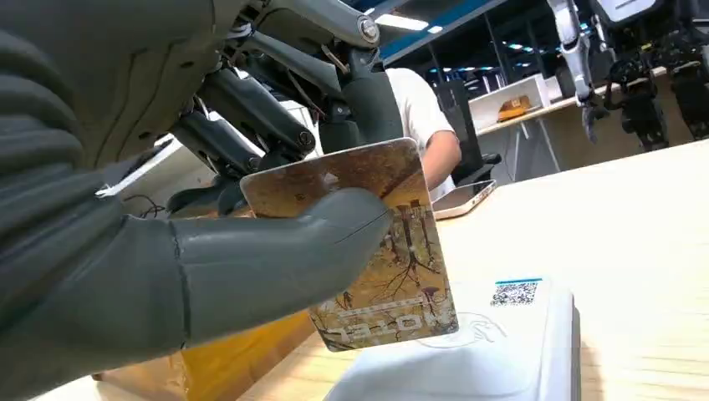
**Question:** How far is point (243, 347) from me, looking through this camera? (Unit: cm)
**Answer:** It's 23.6cm away.

